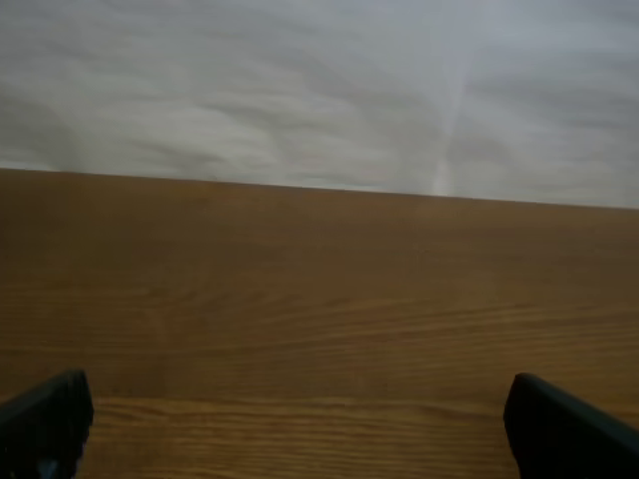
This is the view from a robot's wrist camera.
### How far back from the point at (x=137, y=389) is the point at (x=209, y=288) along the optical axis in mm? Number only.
109

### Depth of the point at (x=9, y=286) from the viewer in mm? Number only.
373

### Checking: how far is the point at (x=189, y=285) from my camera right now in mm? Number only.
409

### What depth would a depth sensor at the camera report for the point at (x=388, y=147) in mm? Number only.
626

